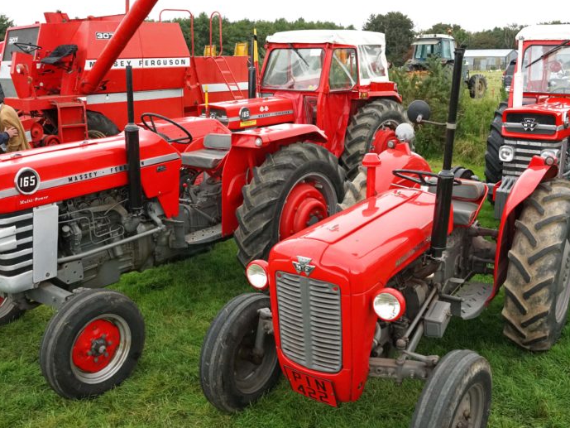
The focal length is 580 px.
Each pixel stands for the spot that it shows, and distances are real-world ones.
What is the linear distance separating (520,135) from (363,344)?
389 cm

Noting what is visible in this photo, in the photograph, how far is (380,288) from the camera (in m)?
2.68

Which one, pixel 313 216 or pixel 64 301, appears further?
pixel 313 216

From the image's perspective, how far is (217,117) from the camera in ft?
20.5

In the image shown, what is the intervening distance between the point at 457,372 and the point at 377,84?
5.80m

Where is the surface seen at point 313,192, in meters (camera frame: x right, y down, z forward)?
(0.25, -0.18, 4.95)

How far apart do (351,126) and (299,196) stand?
110 inches

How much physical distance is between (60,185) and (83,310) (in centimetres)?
89

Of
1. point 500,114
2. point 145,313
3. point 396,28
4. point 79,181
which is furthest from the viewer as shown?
point 396,28

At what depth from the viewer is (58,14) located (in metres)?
8.53

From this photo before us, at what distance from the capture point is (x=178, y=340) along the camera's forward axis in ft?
13.7

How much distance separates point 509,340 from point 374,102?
4.45 metres

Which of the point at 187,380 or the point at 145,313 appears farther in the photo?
the point at 145,313

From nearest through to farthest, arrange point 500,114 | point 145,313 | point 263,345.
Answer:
1. point 263,345
2. point 145,313
3. point 500,114

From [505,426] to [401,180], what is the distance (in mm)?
1691

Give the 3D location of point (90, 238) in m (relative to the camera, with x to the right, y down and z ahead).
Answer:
(-1.36, 0.17, 4.11)

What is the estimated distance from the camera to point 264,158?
5.02 m

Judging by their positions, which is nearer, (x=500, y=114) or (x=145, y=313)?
(x=145, y=313)

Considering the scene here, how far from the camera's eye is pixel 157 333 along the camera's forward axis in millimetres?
4290

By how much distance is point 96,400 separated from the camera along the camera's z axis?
348 centimetres

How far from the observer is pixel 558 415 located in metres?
3.08

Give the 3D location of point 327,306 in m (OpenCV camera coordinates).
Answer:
(0.19, 0.42, 2.62)

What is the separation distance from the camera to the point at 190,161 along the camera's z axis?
198 inches
